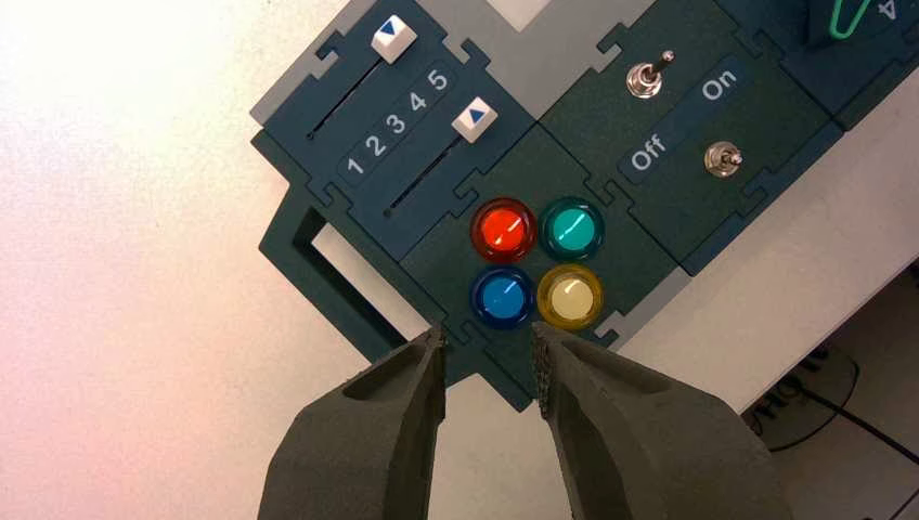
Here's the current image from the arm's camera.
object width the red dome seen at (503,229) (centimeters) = 3.2
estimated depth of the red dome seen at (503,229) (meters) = 0.226
